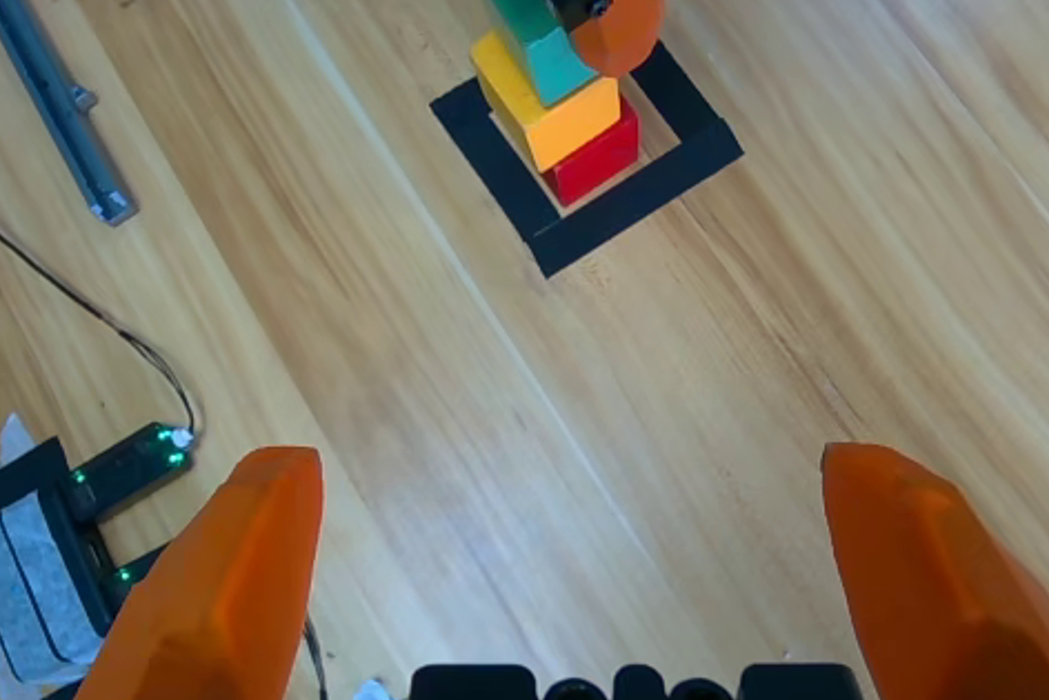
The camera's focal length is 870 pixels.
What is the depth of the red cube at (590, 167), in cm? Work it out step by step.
Physical size ~ 4.8 cm
Edge pixels: (558, 201), (639, 118)
Apparent size = sqrt((639 - 558)**2 + (201 - 118)**2) = 116 px
Depth = focal length * physical size / apparent size = 870 * 4.8 / 116 = 36.0 cm
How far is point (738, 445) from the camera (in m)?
0.36
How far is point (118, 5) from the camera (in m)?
0.43
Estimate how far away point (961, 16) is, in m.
0.38
